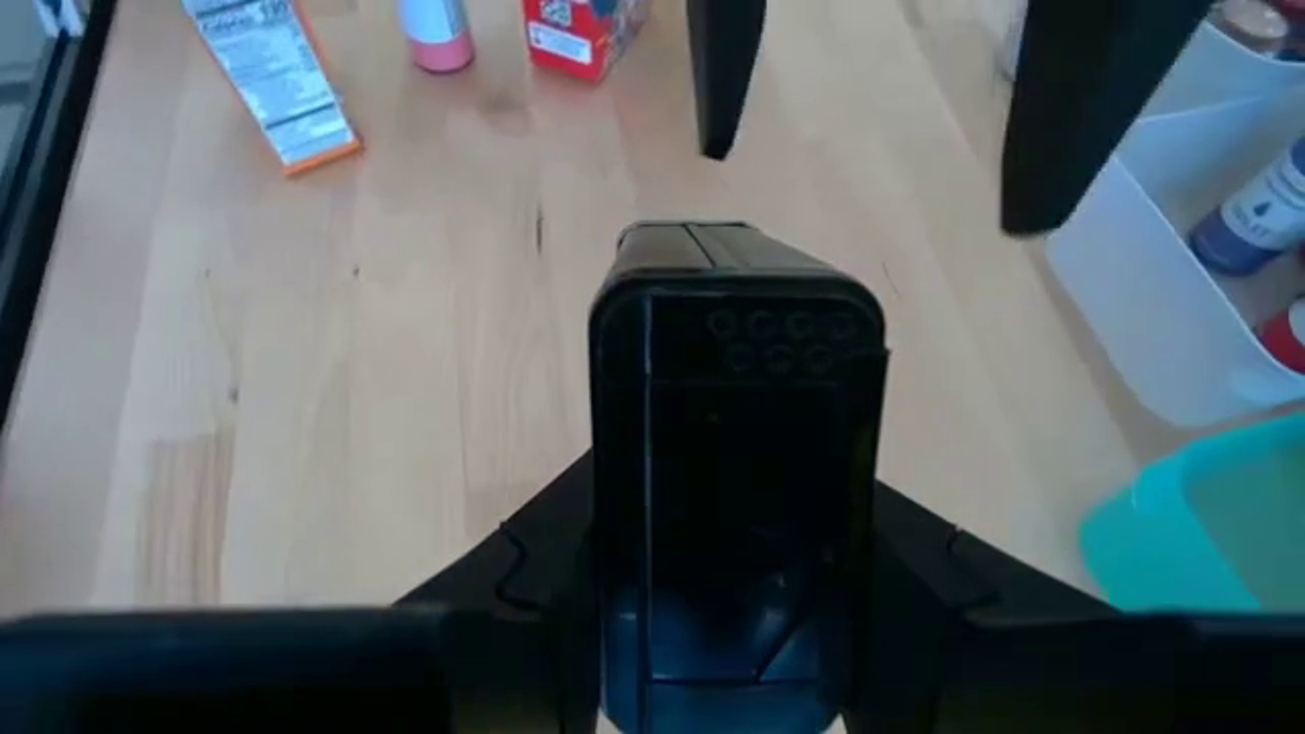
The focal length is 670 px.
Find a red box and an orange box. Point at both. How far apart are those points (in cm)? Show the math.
Red box: pixel (582, 31), depth ≈ 34.2 cm
Orange box: pixel (255, 31), depth ≈ 27.1 cm
Offset across the image ≈ 13.2 cm
Depth offset = 34.2 - 27.1 = 7.1 cm
Distance = √(offset across the image² + depth offset²) = √(13.2² + 7.1²) = 15.0 cm
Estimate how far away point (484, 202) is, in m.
0.334
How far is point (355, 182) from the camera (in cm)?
33.8
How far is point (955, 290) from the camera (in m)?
0.318
